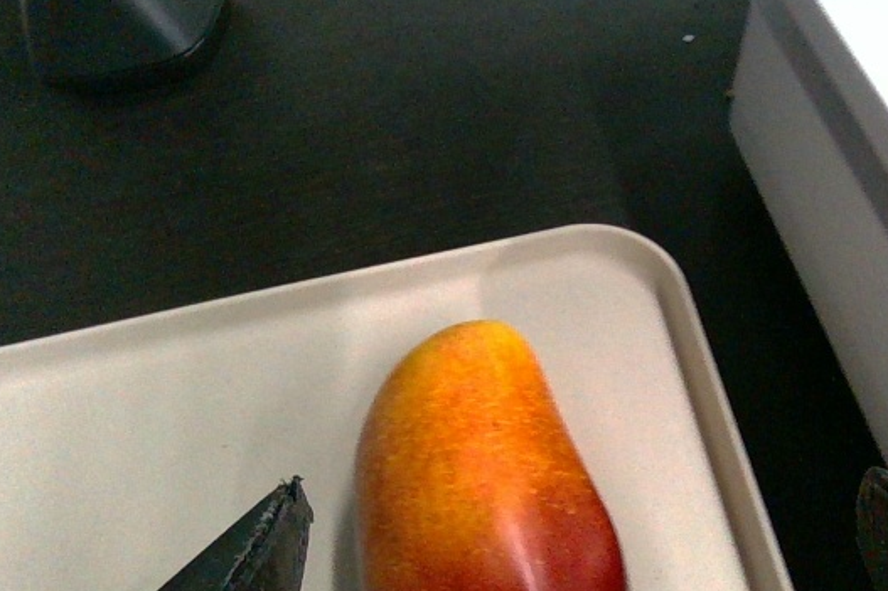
Prompt: How far left or right of the fingertips is the mango at (492,571)? (Unit: metres) Tell me briefly.
Response: 0.014 m to the left.

Prompt: How far away from the viewer does the mango at (492,571) sit? (Unit: metres) Tell me briefly.
Response: Somewhere near 0.137 m.

Prompt: In the wrist camera's image, what's the vertical gap between the mango at (492,571) and the gripper's pointing direction? (Unit: metres) Answer in a sentence.
Response: Moving 0.039 m down aligns it.

